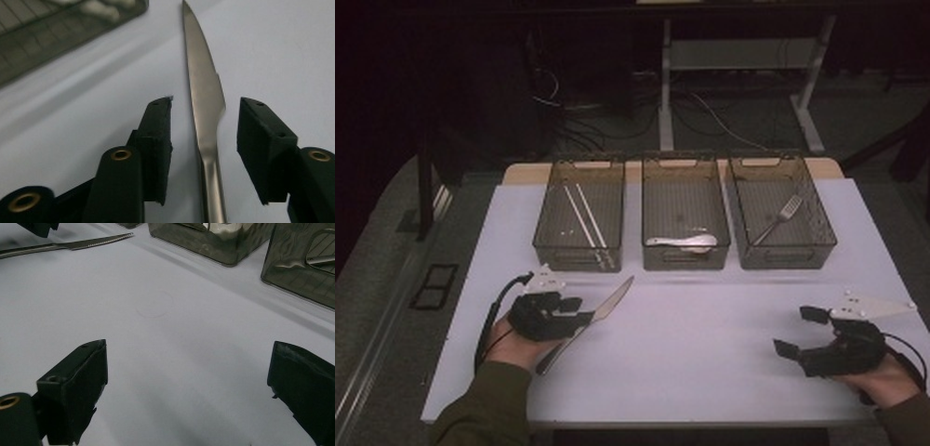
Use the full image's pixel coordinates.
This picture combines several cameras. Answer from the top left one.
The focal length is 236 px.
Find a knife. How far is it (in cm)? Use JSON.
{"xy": [205, 96], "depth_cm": 14.8}
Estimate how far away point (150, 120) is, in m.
0.084
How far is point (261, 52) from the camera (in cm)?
17.3
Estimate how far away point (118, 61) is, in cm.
15.5
